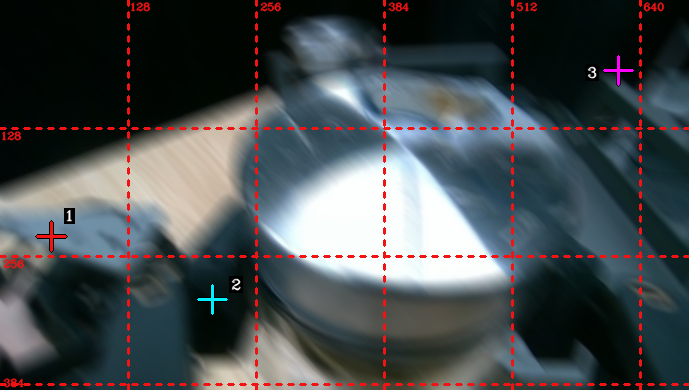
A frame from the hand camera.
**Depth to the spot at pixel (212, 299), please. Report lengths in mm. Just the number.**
70

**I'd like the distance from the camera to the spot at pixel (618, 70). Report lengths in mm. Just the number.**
1771

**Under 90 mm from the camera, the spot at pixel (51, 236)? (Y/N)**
N

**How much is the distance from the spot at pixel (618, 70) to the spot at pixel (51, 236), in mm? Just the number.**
2305

